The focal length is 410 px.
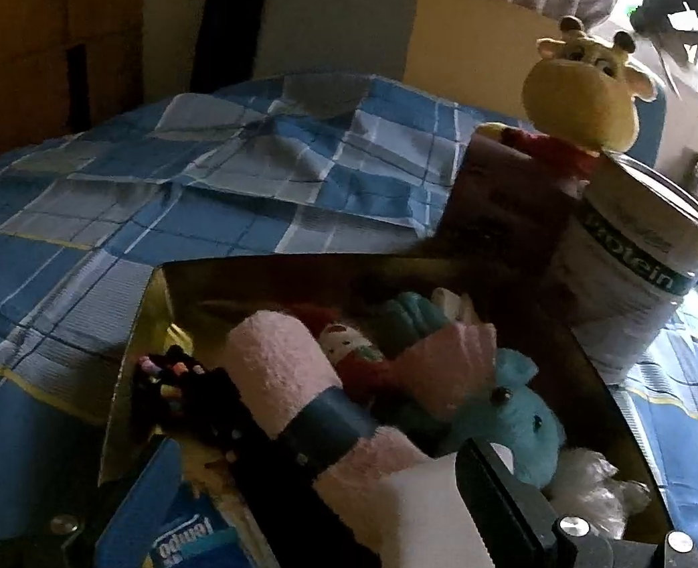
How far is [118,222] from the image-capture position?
0.379m

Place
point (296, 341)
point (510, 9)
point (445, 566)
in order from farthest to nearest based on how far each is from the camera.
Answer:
1. point (510, 9)
2. point (296, 341)
3. point (445, 566)

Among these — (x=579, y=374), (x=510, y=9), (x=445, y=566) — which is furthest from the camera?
(x=510, y=9)

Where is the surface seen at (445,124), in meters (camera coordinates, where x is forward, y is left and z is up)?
(0.691, -0.176, 0.290)

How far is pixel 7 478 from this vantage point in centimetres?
15.9

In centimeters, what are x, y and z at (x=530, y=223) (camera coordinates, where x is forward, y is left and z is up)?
(32.8, -15.6, 5.5)

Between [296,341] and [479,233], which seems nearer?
[296,341]

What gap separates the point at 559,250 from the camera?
0.319 m

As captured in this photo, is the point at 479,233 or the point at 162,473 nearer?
the point at 162,473

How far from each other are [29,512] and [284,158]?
48.5 cm

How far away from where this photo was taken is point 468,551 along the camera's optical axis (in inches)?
5.04

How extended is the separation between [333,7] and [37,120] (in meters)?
0.789

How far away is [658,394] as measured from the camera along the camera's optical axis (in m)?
0.306

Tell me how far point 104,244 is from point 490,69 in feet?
3.050

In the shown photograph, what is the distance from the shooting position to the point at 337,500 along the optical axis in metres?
0.154

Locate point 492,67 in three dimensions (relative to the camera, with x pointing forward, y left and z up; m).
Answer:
(0.873, -0.360, 0.538)

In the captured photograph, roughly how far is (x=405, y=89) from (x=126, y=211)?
575 mm

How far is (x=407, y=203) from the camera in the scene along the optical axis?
468 millimetres

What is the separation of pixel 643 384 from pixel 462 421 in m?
0.269

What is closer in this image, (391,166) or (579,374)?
(579,374)

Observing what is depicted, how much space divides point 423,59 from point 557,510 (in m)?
0.978

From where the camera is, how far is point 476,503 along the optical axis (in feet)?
0.306

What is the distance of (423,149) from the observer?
623mm
